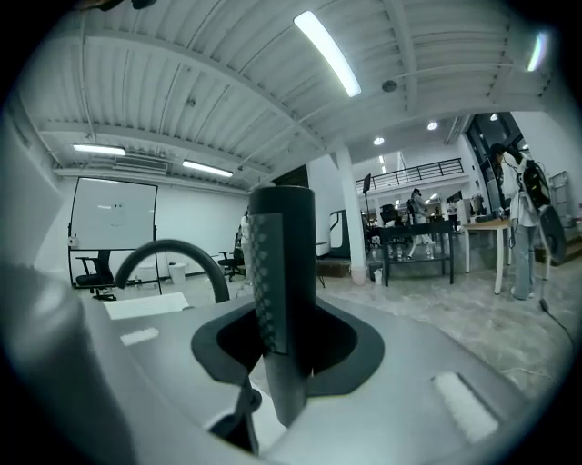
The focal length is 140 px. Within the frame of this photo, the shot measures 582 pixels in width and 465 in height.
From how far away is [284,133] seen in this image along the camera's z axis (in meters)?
2.20

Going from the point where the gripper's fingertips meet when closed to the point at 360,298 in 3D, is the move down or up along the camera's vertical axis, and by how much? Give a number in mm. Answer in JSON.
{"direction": "down", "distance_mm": 840}

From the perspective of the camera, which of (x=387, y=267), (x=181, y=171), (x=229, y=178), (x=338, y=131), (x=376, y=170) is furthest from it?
(x=376, y=170)

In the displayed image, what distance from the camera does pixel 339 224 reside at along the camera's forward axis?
2.81 metres

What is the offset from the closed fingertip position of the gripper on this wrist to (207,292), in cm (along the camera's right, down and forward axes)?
(-143.1, 108.3, 193.7)

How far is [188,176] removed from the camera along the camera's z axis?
10.786 ft

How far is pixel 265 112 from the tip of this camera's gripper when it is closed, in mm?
2587

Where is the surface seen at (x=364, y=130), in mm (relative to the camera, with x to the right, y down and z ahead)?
(1364, -1811, 2066)

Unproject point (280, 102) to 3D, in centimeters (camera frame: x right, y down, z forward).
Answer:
(-15.4, -188.5, 163.8)

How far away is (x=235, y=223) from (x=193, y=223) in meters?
1.32

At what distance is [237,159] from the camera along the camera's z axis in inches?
114.76

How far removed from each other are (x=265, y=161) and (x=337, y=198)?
2116mm

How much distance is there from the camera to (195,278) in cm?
291.7

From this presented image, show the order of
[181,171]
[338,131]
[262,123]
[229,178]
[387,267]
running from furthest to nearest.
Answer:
[229,178] > [181,171] > [338,131] > [262,123] > [387,267]

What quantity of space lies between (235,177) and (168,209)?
201.9 centimetres

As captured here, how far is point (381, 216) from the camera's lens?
3.22m

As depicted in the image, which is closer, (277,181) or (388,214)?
(388,214)

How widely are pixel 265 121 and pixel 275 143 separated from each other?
2.078 ft

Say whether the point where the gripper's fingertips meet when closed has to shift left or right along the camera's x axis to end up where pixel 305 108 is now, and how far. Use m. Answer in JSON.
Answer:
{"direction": "right", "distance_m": 0.236}

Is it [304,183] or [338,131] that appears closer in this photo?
[338,131]

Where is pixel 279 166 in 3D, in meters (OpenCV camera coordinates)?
(-0.290, -1.584, 3.396)

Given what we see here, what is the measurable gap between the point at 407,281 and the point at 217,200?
4.84 meters

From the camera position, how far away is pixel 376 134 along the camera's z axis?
6.814ft

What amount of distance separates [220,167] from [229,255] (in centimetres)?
239.8

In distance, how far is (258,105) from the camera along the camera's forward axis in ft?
5.47

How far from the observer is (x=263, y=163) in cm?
340.8

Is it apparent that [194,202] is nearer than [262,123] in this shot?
No
